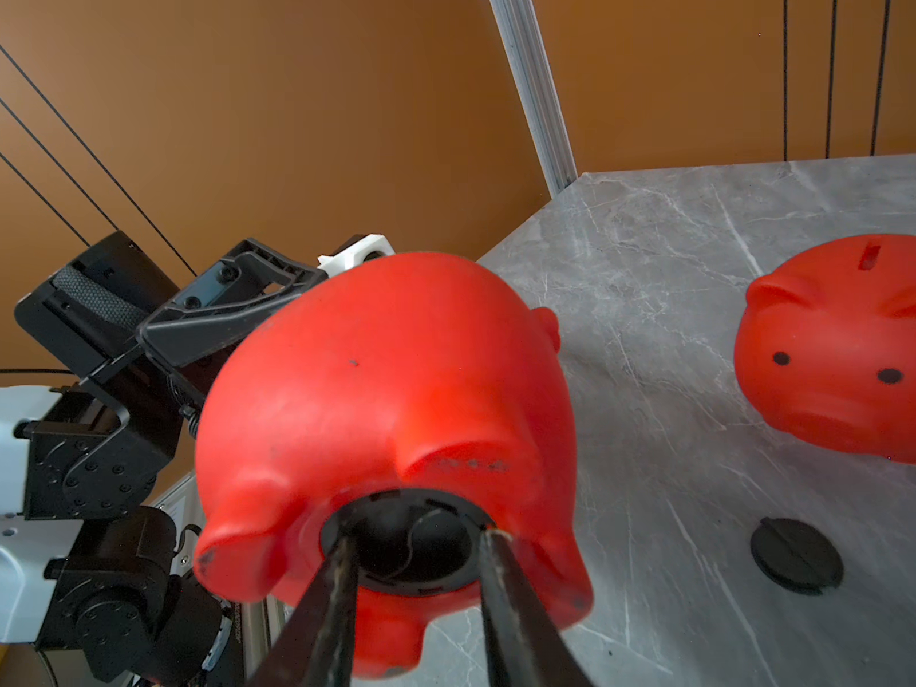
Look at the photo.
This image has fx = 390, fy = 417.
How far forward until the jaws are level with the red piggy bank @ (857, 356), in centimeters? Number only.
9.7
is the red piggy bank @ (857, 356) more right than the gripper fingers
True or false?
True
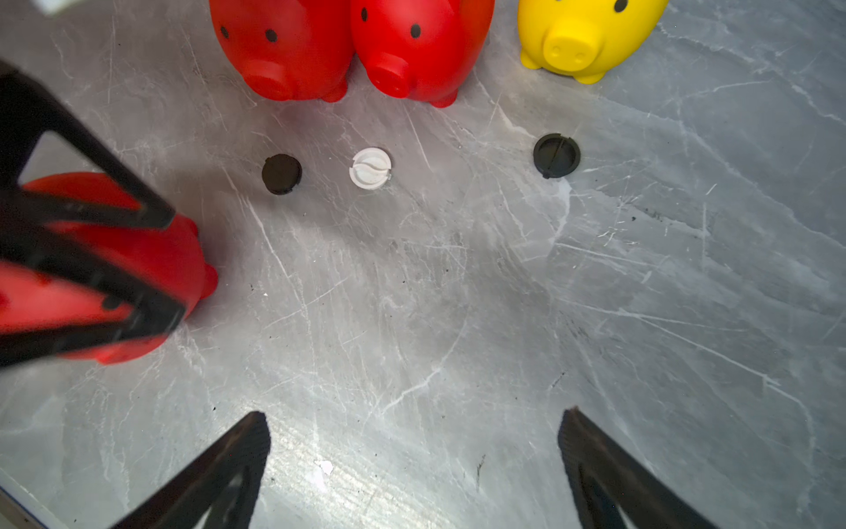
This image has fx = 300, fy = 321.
How far forward until the jaws are level with the red piggy bank @ (418, 41), in centimeters? Number only.
16.7
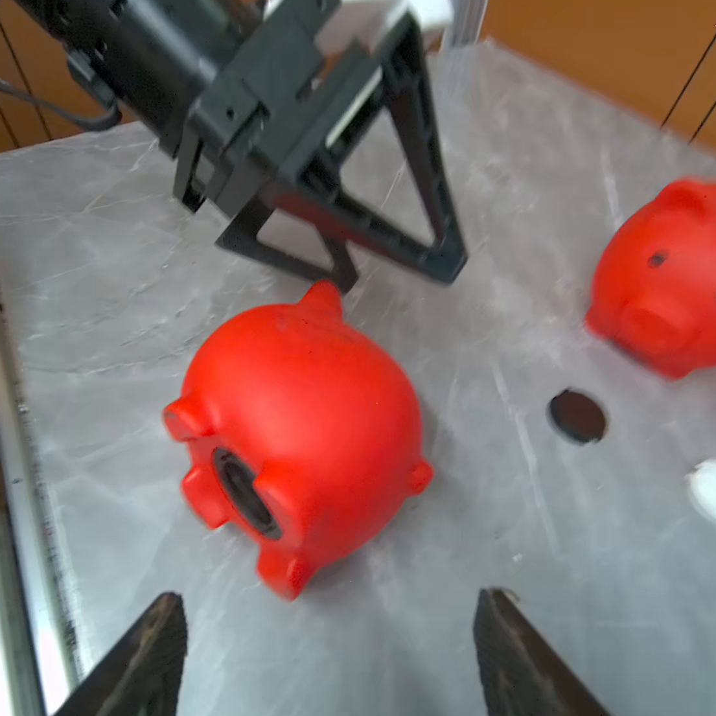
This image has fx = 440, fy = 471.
How far forward until the jaws are level with the red piggy bank @ (709, 260), in centimeters? Number only.
17.7
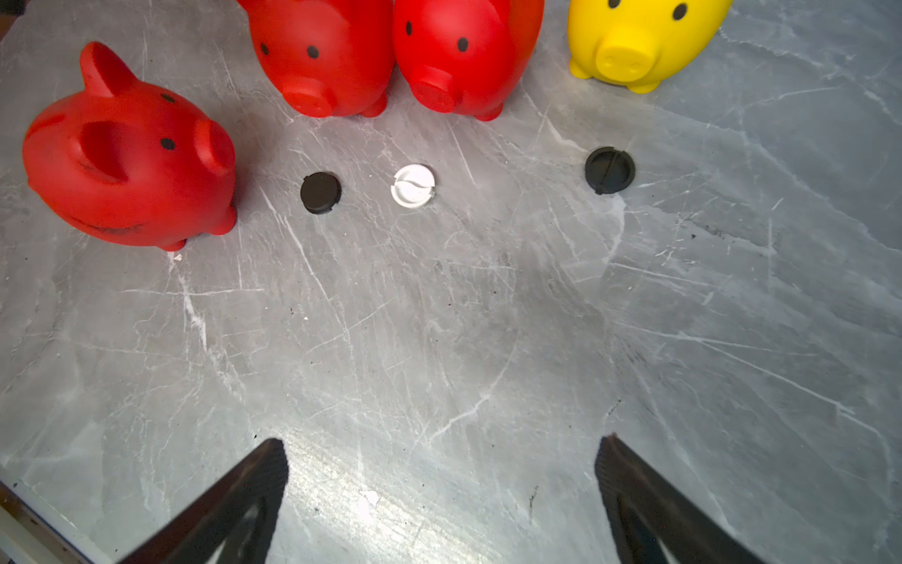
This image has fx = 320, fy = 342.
How far forward until the jaws are level with the red piggy bank @ (129, 161), in centimeters? Number only.
13.9
